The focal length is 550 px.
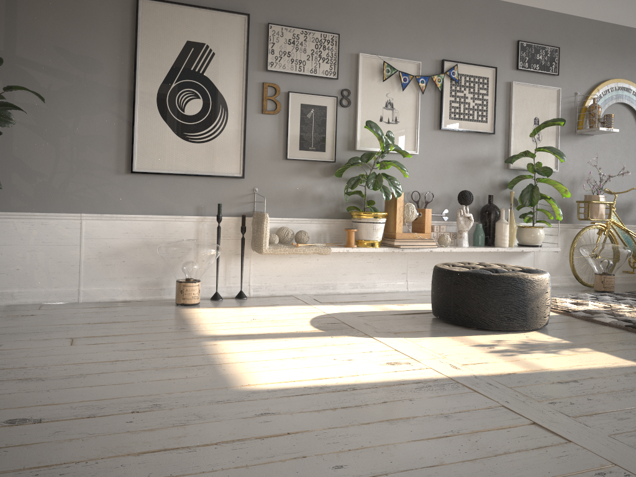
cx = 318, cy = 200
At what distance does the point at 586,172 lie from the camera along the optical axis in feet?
17.8

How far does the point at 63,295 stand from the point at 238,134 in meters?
1.64

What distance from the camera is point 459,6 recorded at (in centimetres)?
485

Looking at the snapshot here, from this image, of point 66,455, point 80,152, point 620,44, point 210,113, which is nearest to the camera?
point 66,455

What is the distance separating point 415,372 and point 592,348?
3.84 ft

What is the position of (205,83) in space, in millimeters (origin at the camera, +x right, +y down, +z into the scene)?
(-823, -857, 4012)

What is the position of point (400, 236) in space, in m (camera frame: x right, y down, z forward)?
(0.66, 0.28, 4.35)

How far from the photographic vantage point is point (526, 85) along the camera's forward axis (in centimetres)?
510

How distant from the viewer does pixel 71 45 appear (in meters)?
3.70

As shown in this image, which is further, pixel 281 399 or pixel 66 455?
pixel 281 399

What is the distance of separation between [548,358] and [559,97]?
3319 mm

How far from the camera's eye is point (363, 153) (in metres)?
4.52

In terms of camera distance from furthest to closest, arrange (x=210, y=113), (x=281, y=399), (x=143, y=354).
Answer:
(x=210, y=113), (x=143, y=354), (x=281, y=399)

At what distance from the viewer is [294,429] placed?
1.74 metres

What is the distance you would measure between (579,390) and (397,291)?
2416 millimetres

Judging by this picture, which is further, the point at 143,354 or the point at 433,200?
the point at 433,200

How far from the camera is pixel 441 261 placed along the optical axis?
4.80 m

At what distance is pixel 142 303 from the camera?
3733 millimetres

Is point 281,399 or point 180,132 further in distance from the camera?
point 180,132

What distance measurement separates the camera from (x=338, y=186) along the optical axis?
4.44m

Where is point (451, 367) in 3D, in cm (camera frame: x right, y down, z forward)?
(60, 75, 247)

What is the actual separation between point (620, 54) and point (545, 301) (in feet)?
11.6

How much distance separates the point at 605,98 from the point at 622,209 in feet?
3.76
